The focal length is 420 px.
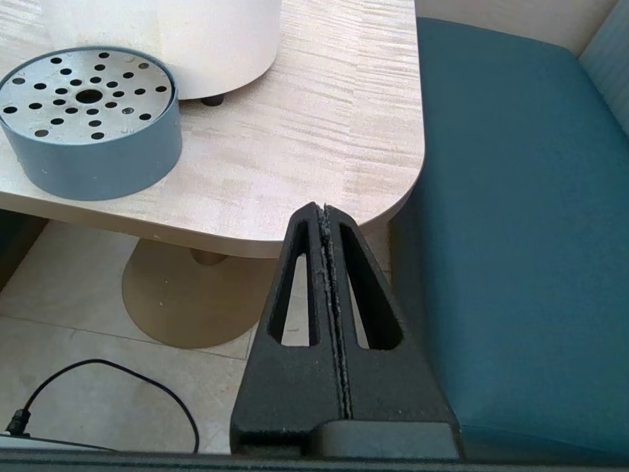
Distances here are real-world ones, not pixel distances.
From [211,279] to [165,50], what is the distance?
0.804 meters

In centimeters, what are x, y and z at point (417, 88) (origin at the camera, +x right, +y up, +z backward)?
(10.5, 15.2, -44.4)

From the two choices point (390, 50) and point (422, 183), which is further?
point (422, 183)

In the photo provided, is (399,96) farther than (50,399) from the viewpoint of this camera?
No

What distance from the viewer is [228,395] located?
0.913 meters

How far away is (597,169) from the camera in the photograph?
899 mm

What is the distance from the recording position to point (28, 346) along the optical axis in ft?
2.948

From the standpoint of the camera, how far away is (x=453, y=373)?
59.6 cm

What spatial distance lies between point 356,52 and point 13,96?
0.337 m

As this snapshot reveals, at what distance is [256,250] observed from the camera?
0.978 ft

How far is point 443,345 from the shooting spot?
62.7cm

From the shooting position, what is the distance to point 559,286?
2.277 ft

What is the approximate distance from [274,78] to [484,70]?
86.5 cm

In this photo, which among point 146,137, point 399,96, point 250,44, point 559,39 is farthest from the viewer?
point 559,39

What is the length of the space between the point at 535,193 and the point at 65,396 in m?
1.033

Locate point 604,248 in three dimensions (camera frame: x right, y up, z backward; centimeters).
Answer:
(49.9, -2.1, -76.3)

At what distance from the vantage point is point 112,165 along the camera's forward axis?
0.887 feet

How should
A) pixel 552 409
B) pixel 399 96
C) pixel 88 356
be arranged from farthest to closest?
pixel 88 356
pixel 552 409
pixel 399 96

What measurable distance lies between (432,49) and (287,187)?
975 mm

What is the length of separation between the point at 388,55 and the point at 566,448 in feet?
1.796

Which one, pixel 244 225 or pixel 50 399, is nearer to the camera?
pixel 244 225

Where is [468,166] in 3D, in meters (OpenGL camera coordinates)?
(0.298, 0.136, -0.848)

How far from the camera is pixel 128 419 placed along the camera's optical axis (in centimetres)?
84.5
